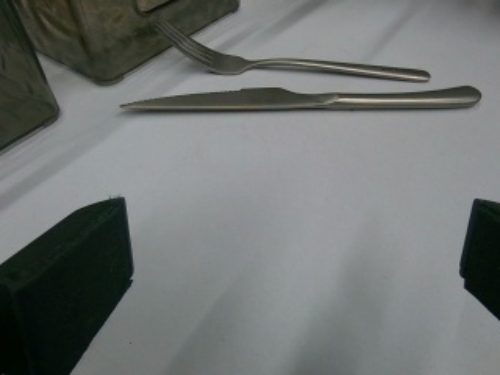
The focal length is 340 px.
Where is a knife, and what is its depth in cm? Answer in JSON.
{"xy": [247, 99], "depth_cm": 21.1}
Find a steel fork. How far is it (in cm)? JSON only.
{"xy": [222, 64], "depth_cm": 23.3}
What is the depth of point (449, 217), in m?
0.174
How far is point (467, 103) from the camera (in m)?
0.229
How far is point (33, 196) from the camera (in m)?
0.157
